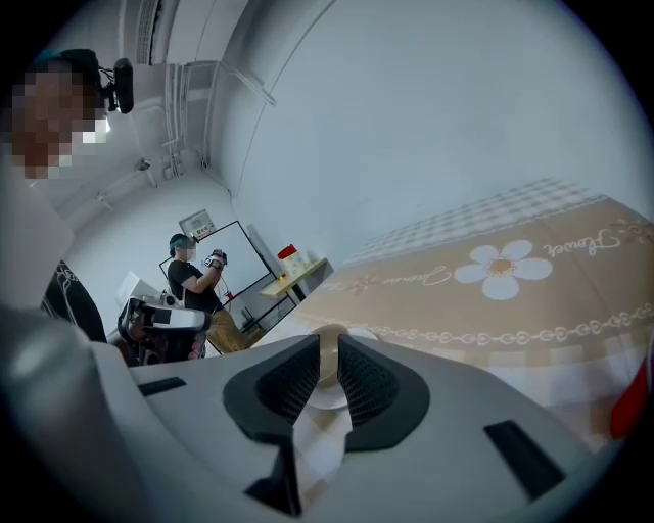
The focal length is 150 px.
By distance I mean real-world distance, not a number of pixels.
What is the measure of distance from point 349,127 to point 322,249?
104.2 centimetres

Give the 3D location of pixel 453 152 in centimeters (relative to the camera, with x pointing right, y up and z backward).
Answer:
(56.2, 47.6, -47.8)

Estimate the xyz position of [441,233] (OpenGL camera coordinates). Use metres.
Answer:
(0.392, 0.092, -0.444)

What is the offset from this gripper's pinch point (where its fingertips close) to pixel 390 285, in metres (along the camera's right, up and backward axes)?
(0.175, -0.011, -0.270)

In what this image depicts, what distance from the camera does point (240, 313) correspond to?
219.2cm

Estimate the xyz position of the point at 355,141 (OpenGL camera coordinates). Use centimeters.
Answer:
(16.9, 68.4, -74.7)

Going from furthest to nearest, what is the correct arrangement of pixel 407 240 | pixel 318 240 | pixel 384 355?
pixel 318 240
pixel 407 240
pixel 384 355

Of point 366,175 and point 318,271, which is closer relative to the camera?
point 366,175

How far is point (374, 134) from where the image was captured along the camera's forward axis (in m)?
0.660

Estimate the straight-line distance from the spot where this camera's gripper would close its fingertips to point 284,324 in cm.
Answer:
46.4

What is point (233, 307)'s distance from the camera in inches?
84.25

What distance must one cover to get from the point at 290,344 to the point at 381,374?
58 millimetres

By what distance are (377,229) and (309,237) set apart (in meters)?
0.761

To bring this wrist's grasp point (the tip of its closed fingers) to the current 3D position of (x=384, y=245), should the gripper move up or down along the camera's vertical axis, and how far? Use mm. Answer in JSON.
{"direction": "up", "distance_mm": 122}

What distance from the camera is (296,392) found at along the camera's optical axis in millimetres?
76

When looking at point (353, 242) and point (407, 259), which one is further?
point (353, 242)

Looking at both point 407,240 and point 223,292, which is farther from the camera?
point 223,292

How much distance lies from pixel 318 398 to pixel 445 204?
2.900 feet

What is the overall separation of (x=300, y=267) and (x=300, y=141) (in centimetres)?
108.9

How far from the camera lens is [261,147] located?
1.268m

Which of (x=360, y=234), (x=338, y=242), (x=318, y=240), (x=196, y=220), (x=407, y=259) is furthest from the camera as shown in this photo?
(x=196, y=220)

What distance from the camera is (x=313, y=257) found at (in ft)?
5.550

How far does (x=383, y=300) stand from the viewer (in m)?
0.337

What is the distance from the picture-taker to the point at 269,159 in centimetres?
129.5

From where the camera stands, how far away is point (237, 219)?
245.7 centimetres

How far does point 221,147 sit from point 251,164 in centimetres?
94.7

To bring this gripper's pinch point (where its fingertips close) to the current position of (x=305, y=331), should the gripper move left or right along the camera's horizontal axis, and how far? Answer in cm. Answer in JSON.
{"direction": "left", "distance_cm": 5.0}
